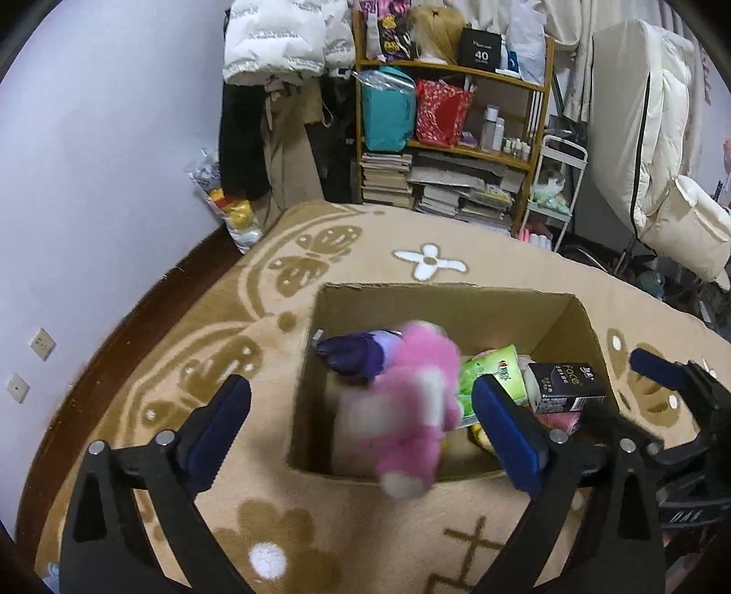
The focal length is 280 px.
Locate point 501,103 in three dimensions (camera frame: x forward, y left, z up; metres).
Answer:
(0.869, -0.591, 0.822)

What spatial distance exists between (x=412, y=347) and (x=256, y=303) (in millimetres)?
282

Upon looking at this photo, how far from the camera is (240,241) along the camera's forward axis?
1.14 m

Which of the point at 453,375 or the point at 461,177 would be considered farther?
the point at 461,177

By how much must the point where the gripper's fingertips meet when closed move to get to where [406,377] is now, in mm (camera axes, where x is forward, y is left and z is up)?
(13, -24, -7)

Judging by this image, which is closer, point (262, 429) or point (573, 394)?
point (573, 394)

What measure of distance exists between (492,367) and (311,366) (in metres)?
0.15

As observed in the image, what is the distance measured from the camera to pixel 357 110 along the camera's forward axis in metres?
0.87

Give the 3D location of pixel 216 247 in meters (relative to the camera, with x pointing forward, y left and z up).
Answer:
(1.183, 0.680, 0.237)

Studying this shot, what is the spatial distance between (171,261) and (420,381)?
1.20 metres

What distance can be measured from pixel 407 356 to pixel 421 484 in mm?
72

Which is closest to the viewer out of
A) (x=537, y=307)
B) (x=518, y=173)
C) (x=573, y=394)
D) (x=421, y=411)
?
(x=421, y=411)

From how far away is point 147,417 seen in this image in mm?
239

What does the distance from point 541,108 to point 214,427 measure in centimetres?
114.9

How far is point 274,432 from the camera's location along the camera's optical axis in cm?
24.7

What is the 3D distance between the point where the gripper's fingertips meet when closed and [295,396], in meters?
0.05

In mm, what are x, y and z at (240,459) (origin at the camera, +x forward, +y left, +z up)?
(224, 118, -157)

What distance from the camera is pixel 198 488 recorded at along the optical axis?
0.06 m

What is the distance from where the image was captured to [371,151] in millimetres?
989

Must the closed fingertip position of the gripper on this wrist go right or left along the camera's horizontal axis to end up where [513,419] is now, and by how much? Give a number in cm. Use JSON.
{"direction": "right", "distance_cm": 5.0}

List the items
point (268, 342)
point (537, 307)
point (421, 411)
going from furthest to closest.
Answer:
point (268, 342) > point (537, 307) > point (421, 411)

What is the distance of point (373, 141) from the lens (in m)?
0.93

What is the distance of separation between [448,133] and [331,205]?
62.2cm

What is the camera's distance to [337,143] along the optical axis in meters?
1.05

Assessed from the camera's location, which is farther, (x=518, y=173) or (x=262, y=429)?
(x=518, y=173)

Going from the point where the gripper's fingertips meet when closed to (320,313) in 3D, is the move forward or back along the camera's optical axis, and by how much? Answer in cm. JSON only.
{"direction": "forward", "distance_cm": 9.0}

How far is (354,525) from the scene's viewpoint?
18.7 centimetres
